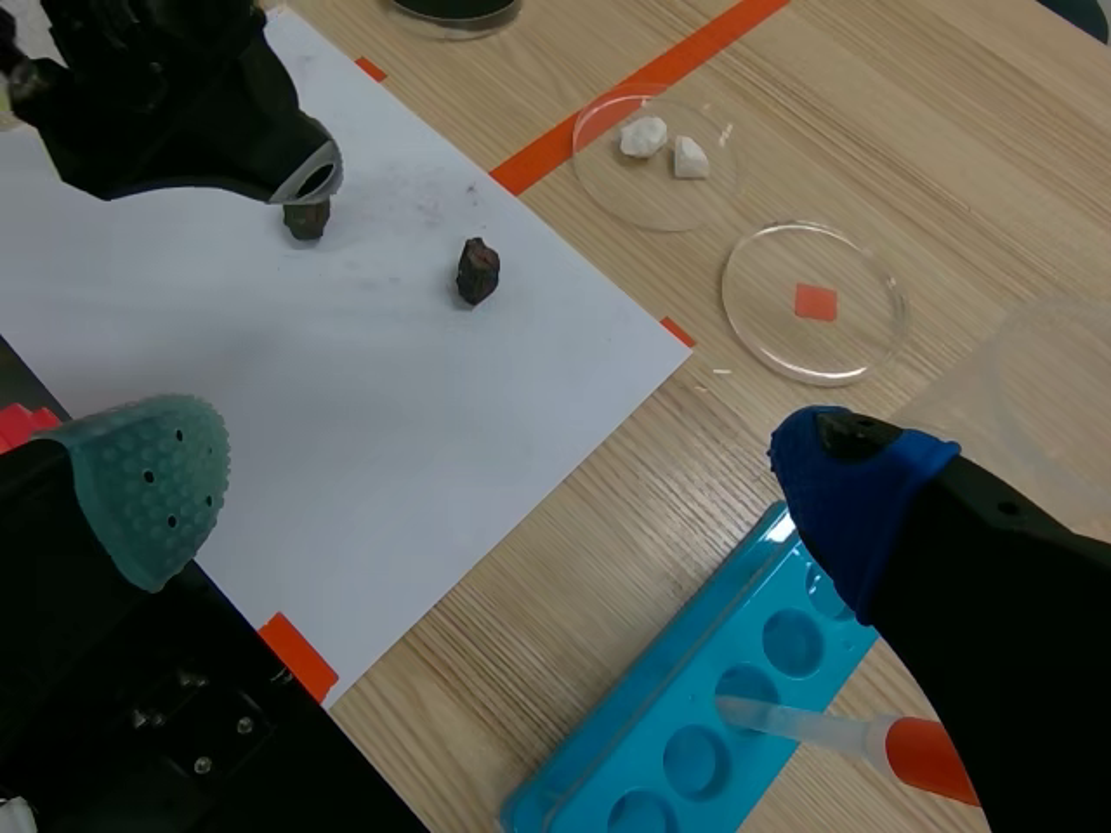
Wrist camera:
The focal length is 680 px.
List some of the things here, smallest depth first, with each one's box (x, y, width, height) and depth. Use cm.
- blue test tube rack: [502, 503, 375, 330]; 23.7 cm
- white paper sheet: [0, 12, 687, 689]; 29.5 cm
- dark brown rock: [457, 238, 43, 67]; 30.1 cm
- dark brown rock: [283, 200, 47, 41]; 30.6 cm
- clear plastic container: [894, 300, 217, 238]; 33.4 cm
- clear petri dish: [722, 220, 188, 167]; 34.0 cm
- white stone: [620, 116, 48, 42]; 35.0 cm
- clear petri dish: [573, 85, 165, 146]; 35.3 cm
- white stone: [674, 135, 36, 44]; 35.3 cm

